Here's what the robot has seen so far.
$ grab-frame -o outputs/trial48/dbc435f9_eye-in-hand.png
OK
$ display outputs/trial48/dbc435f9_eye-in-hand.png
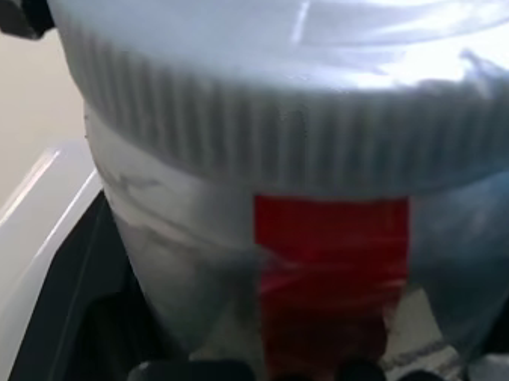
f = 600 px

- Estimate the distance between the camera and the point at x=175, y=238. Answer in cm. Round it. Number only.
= 7
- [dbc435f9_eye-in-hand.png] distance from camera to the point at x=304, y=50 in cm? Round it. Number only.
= 5
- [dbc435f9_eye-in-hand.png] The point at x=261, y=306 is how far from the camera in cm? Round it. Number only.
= 7
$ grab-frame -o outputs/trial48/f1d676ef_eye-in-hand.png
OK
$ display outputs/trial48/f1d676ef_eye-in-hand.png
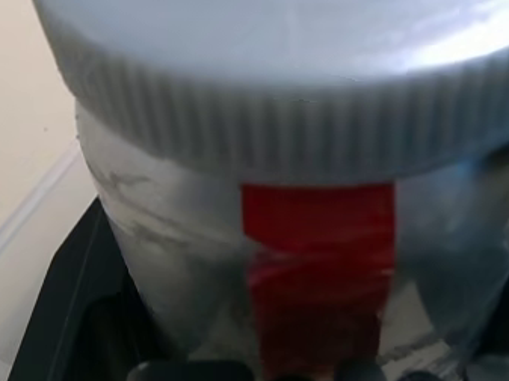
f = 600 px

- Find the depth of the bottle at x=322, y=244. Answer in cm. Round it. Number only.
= 6
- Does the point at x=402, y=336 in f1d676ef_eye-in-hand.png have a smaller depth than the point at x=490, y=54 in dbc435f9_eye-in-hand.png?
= no
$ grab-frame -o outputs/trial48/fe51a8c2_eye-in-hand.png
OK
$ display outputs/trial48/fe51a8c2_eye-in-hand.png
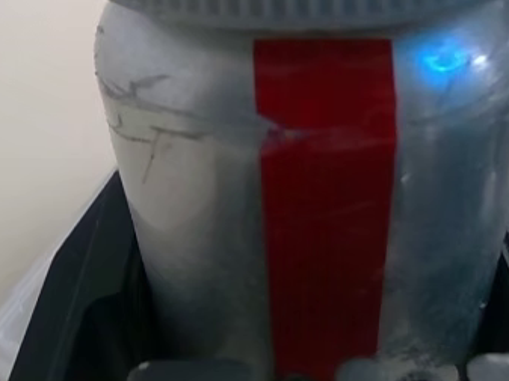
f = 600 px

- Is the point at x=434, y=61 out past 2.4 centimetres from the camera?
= yes
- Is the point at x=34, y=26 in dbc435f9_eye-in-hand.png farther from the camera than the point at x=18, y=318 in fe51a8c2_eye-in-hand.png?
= no
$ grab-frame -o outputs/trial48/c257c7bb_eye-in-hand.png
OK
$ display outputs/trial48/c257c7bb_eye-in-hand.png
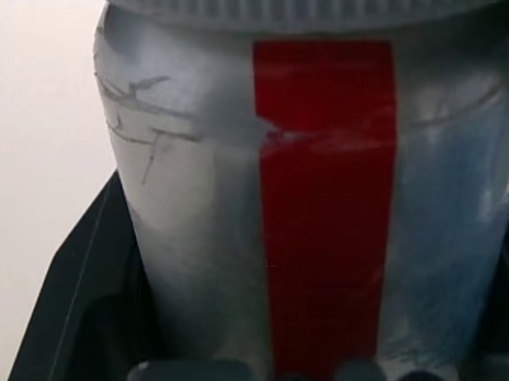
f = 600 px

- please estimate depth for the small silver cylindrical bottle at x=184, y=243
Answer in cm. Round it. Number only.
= 8
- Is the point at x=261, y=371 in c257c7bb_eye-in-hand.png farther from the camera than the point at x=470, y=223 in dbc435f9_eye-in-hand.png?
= yes
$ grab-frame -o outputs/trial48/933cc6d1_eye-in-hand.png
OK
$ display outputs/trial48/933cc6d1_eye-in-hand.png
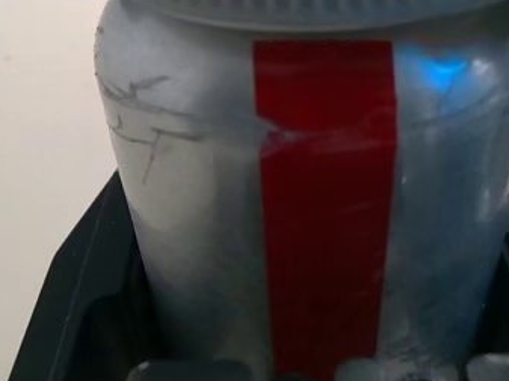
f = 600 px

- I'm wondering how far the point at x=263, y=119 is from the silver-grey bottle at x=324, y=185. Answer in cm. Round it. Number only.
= 1
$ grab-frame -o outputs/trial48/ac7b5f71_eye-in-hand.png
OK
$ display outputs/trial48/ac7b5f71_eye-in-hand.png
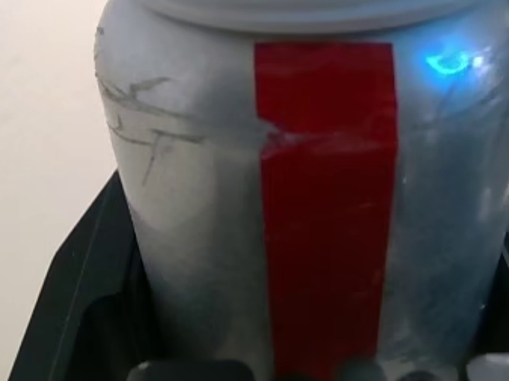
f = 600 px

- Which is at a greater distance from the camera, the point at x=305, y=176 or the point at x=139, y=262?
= point at x=139, y=262
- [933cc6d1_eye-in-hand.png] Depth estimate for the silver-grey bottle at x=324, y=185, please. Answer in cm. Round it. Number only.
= 7
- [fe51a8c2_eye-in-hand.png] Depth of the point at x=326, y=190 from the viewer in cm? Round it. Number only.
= 6
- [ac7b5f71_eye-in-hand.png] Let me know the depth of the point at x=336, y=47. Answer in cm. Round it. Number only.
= 6
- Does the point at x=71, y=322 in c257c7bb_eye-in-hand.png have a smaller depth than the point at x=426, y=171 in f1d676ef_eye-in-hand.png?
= no
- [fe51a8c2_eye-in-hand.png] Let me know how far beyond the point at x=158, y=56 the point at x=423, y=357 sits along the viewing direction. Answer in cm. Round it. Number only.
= 2
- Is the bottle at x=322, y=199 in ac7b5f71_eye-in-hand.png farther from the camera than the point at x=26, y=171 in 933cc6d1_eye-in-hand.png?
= no
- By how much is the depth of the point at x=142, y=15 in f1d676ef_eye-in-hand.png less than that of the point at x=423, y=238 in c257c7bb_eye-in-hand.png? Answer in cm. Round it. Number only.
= 2
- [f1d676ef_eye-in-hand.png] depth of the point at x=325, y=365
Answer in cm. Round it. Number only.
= 8
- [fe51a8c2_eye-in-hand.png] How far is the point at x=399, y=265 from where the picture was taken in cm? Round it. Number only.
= 7
